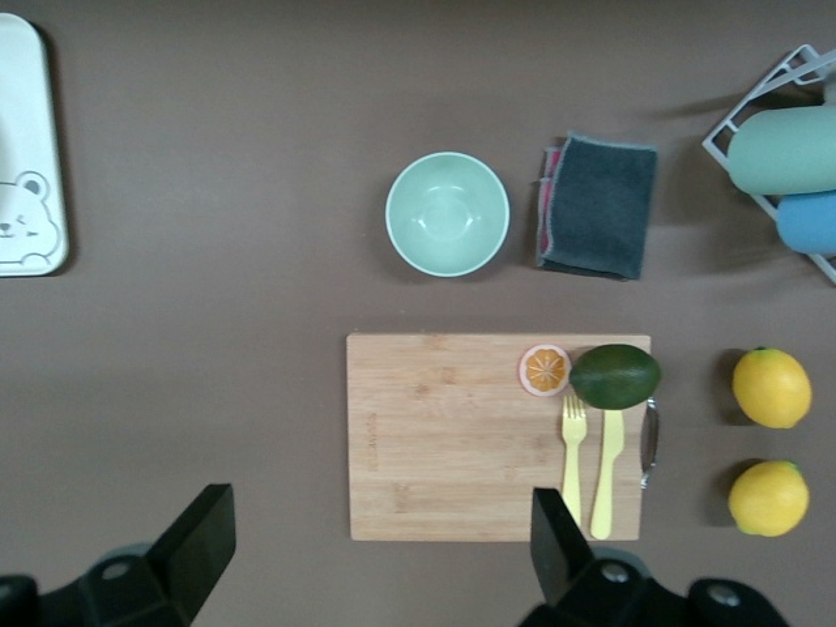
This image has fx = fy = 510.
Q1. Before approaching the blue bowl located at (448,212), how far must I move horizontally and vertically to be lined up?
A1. right 4.4 cm, up 12.6 cm

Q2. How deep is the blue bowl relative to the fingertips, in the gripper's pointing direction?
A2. about 39.3 cm

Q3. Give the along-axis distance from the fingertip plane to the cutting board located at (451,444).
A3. about 39.0 cm

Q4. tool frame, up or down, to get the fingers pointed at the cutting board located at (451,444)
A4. down

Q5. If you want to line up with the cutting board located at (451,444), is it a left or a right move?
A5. right

